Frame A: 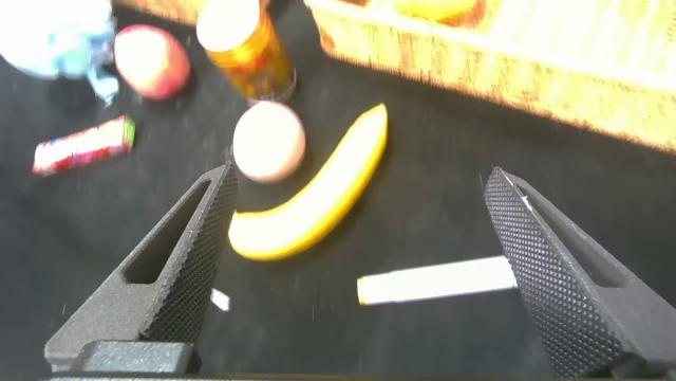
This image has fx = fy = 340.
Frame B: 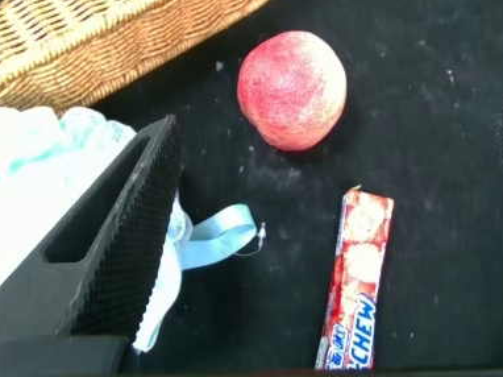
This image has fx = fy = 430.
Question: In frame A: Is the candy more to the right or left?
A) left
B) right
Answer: A

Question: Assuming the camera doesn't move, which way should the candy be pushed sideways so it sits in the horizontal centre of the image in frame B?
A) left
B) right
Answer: A

